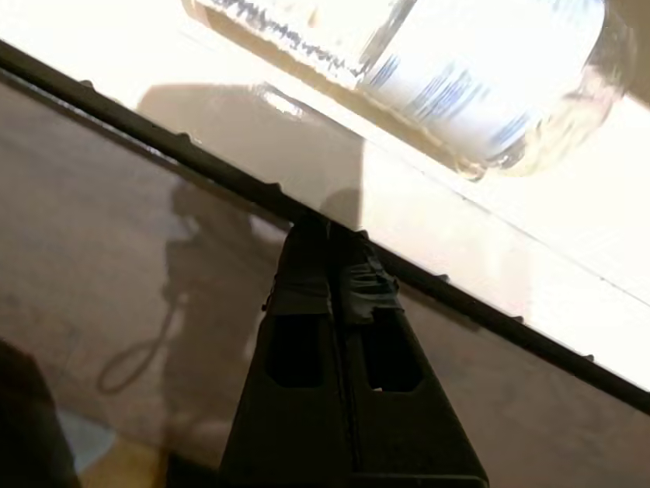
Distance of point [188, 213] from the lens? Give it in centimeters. Approximately 51 centimeters.
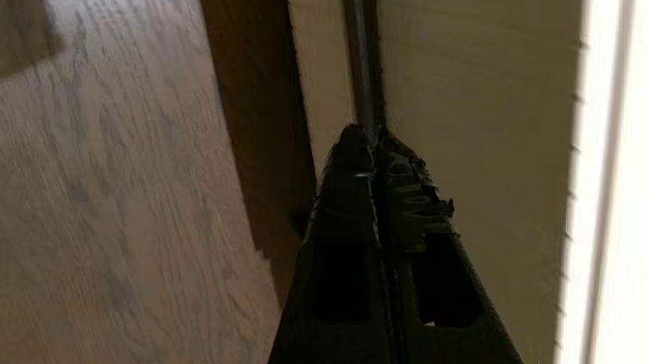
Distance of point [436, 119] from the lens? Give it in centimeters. Approximately 31 centimeters.
